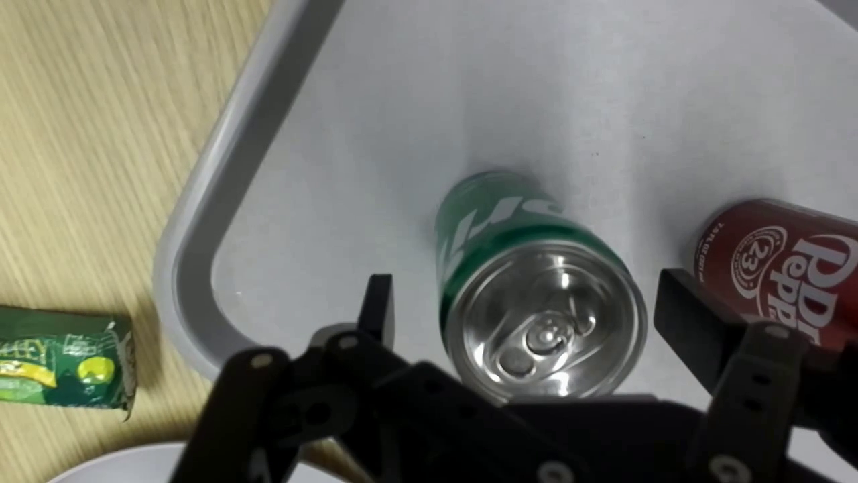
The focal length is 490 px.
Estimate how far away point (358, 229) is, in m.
0.233
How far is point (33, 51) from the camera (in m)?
0.214
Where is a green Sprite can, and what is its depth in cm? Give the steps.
Position in the image: (543, 310)
Edge pixels: (440, 291), (631, 277)
Size in the image = √((631 - 440)² + (291 - 277)²) = 192 px
Real size ≈ 5.4 cm
Depth = focal length × real size / size in the image = 490 × 5.4 / 192 = 13.8 cm
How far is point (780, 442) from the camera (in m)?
0.078
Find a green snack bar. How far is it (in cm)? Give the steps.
Position in the image: (67, 351)
Edge pixels: (63, 405), (71, 314)
Size in the image = √((71 - 63)² + (405 - 314)²) = 91 px
Real size ≈ 4.3 cm
Depth = focal length × real size / size in the image = 490 × 4.3 / 91 = 23.2 cm
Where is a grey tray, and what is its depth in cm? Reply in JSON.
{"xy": [668, 104], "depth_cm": 22.0}
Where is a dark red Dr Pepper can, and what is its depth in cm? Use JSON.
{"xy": [775, 253], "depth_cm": 18.2}
